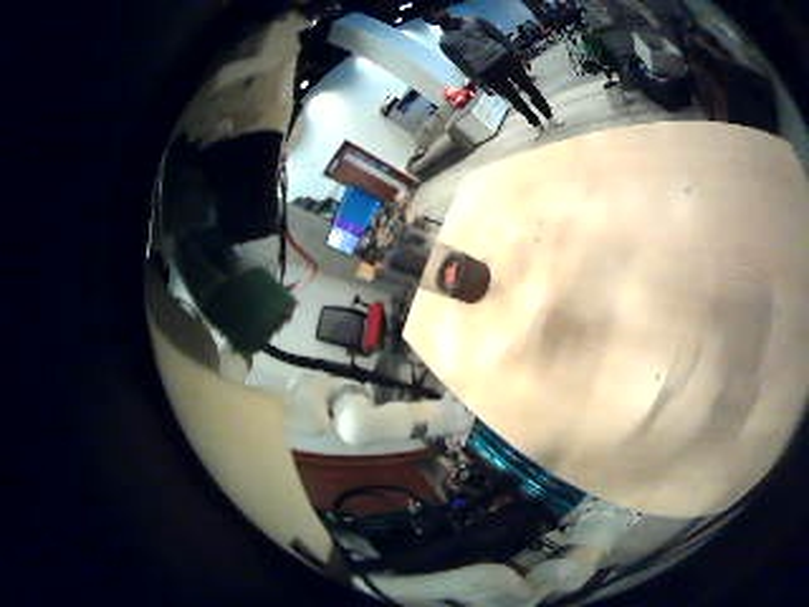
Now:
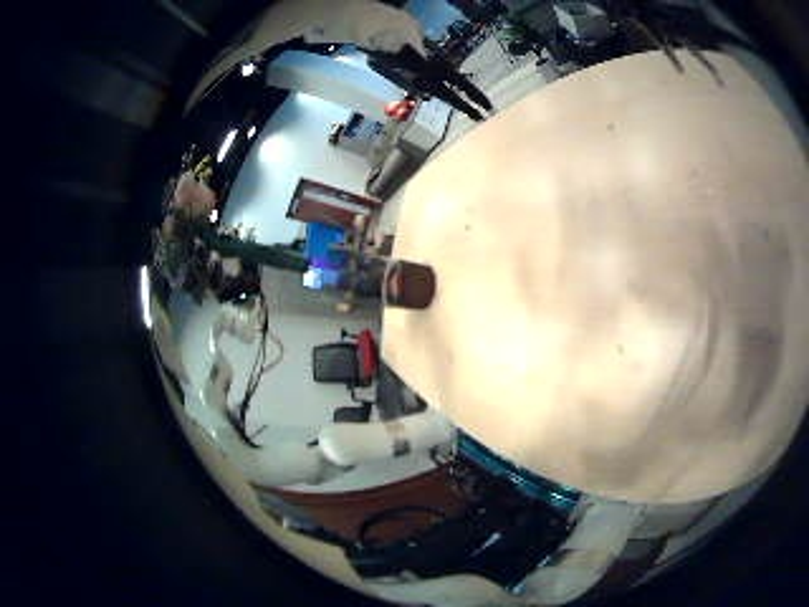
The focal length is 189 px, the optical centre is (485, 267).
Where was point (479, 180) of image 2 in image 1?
[553, 197]
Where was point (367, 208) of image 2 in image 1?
[404, 185]
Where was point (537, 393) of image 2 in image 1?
[575, 402]
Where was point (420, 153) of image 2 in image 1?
[469, 143]
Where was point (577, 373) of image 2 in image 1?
[615, 390]
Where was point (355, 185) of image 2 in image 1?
[396, 160]
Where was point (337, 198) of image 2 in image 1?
[376, 168]
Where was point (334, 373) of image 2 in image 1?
[337, 335]
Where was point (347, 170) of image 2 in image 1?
[392, 144]
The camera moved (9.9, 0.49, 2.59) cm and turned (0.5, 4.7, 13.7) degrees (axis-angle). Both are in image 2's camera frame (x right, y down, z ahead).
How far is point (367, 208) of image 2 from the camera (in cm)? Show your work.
Same point in image 1: (404, 185)
Lens distortion: too large to triangulate
Depth by eye ≈ 364.1 cm
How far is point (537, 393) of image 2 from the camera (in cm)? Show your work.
Same point in image 1: (575, 402)
Lens distortion: too large to triangulate
Depth by eye ≈ 23.2 cm
